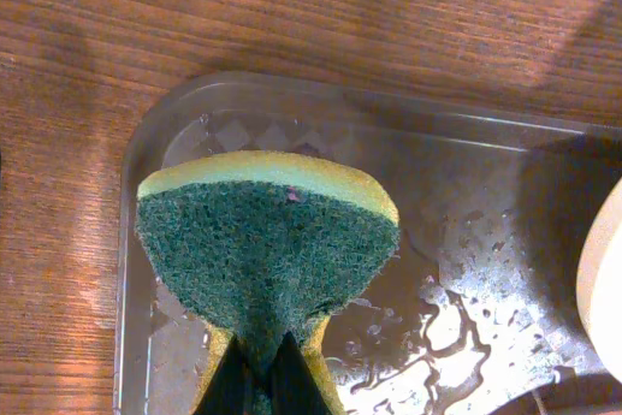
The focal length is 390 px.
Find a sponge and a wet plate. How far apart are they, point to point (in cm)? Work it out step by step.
Sponge: at (267, 226), depth: about 7.6 cm
Wet plate: at (460, 335), depth: about 21.7 cm
Difference in the image plane: about 12.6 cm
Depth difference = 21.7 - 7.6 = 14.1 cm
Total distance = sqrt(difference in the image plane^2 + depth difference^2) = sqrt(12.6^2 + 14.1^2) = 18.9 cm
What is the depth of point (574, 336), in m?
0.225
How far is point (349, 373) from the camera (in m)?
0.216
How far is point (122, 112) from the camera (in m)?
0.172
